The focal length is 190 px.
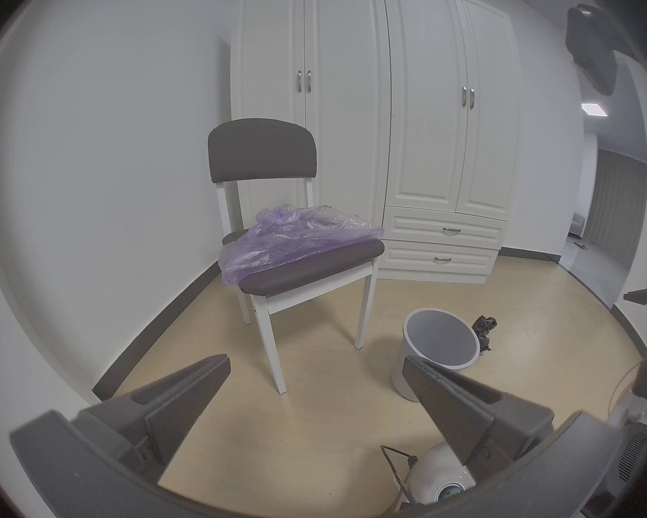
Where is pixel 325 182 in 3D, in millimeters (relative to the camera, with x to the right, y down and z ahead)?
(13, -382, 928)

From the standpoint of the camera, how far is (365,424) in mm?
441

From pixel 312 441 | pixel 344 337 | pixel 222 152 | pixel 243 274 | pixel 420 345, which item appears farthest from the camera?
pixel 344 337

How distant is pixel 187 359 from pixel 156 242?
525 mm

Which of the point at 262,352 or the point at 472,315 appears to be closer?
the point at 262,352

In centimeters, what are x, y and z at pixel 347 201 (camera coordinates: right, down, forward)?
(12.4, -29.6, 95.9)

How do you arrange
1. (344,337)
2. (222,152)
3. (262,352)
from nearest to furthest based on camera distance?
1. (222,152)
2. (262,352)
3. (344,337)

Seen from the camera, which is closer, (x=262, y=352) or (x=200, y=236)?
(x=262, y=352)

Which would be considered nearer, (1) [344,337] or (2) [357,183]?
(1) [344,337]

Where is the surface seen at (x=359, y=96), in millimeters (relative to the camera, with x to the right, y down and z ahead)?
(171, -749, 719)

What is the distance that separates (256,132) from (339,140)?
44.0cm

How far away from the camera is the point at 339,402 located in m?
0.509

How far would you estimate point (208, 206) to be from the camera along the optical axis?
103.6 centimetres

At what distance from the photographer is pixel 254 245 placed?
38.5 centimetres

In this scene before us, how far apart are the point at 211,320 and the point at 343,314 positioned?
637 millimetres

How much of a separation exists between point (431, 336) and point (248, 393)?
2.111 feet

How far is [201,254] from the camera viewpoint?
100.4 centimetres

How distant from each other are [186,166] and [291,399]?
1.150 metres

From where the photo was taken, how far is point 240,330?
76.5 cm

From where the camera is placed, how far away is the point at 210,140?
47.1 cm

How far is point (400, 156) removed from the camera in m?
0.827

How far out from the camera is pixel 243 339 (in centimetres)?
72.0

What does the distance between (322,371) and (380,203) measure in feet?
2.658
